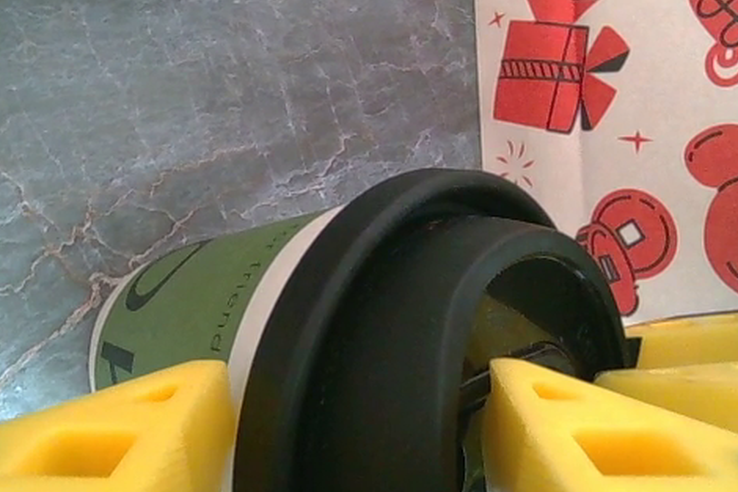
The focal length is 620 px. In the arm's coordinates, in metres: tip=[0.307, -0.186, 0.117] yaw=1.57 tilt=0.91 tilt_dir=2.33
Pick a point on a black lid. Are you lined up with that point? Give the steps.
Black lid: at (366, 351)
Going straight down, the gripper lands at: (135, 333)
Offset right in the picture: about -0.008 m (measured parallel to the ground, though from here the point appears right of the landing spot)
Offset up in the picture: about 0.008 m (measured parallel to the ground, though from here the point appears below the landing spot)
Picture right, in the arm's axes = (cos(yaw), sin(yaw)) = (cos(1.57), sin(1.57)) = (0.001, 1.000)
Picture up, in the arm's axes = (-sin(yaw), cos(yaw)) = (-1.000, 0.001)
Move = offset right * picture right + offset up * picture up = -0.008 * (0.001, 1.000) + 0.008 * (-1.000, 0.001) = (-0.008, -0.008) m
Goal = tip + move = (0.307, -0.186) + (-0.008, -0.008) = (0.299, -0.194) m
Distance to move = sqrt((-0.008)^2 + (-0.008)^2) = 0.011 m
Lined up (within 0.02 m)? 0.011 < 0.02, so yes
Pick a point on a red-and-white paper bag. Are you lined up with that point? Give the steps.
Red-and-white paper bag: at (680, 19)
Going straight down, the gripper lands at: (135, 333)
Offset right in the picture: about 0.170 m
Offset up in the picture: about 0.099 m
Picture right, in the arm's axes = (cos(yaw), sin(yaw)) = (cos(1.57), sin(1.57)) = (0.001, 1.000)
Picture up, in the arm's axes = (-sin(yaw), cos(yaw)) = (-1.000, 0.001)
Move = offset right * picture right + offset up * picture up = 0.170 * (0.001, 1.000) + 0.099 * (-1.000, 0.001) = (-0.099, 0.170) m
Goal = tip + move = (0.307, -0.186) + (-0.099, 0.170) = (0.208, -0.016) m
Distance to move = sqrt((-0.099)^2 + 0.170^2) = 0.197 m
Lined up (within 0.02 m)? 0.197 >= 0.02, so no
